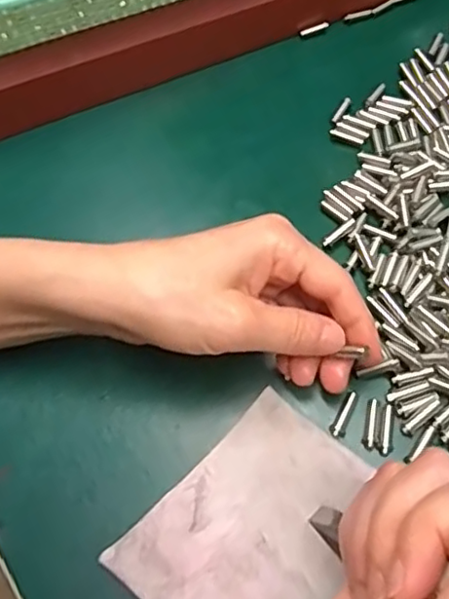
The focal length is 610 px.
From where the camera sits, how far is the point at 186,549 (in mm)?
280

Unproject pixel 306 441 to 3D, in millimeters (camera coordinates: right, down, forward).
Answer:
(38, 61, 288)

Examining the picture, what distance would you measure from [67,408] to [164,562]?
79mm

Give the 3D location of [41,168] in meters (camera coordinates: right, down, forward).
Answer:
(-0.105, -0.079, 0.374)

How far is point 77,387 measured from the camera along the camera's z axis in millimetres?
313

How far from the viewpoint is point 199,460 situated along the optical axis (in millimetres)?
292

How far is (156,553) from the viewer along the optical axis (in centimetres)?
28.0

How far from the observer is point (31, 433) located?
0.31 metres

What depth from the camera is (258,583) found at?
0.894 ft

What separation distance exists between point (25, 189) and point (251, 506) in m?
0.22

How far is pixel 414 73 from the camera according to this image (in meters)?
0.36

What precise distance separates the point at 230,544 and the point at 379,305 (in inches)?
4.80

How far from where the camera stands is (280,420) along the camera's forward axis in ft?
0.96

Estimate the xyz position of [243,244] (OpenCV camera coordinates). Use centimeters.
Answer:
(0.8, -2.4, 25.8)

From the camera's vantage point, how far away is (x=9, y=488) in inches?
11.82
